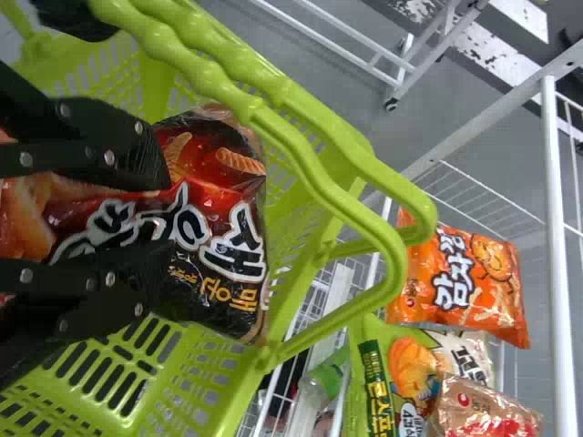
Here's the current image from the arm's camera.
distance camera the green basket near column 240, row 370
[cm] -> 23.0 cm
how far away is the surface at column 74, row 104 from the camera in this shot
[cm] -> 11.4 cm
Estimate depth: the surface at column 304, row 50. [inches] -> 69.7 in
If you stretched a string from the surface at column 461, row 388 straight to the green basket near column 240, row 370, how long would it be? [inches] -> 11.5 in
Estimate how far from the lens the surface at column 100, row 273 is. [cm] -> 11.9 cm
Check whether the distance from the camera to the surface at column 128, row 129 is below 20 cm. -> Yep
